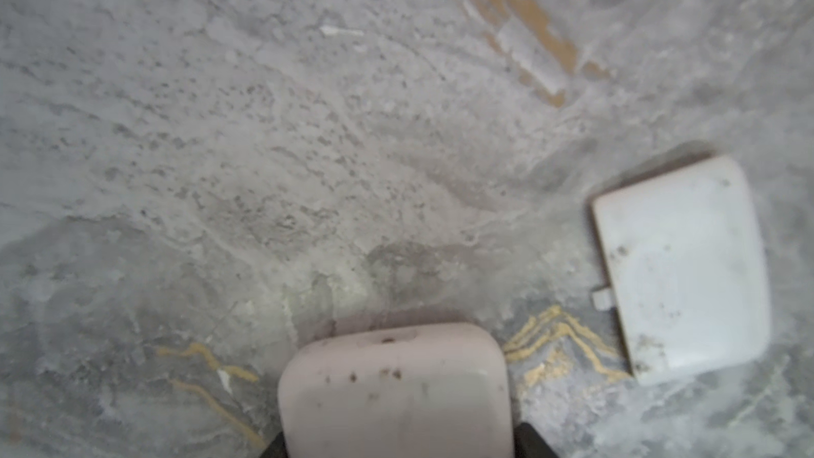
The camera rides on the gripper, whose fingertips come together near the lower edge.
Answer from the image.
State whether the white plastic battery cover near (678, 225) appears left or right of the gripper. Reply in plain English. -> Relative to my fingers, the white plastic battery cover near (678, 225) is on my right.
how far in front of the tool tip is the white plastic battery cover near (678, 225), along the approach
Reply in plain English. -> Moving straight along its axis, the tool tip reaches the level of the white plastic battery cover near (678, 225) after 1.2 centimetres.
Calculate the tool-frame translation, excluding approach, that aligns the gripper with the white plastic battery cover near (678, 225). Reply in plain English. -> The in-plane displacement from the gripper axis to the white plastic battery cover near (678, 225) amounts to 6.5 centimetres right and 5.6 centimetres up.
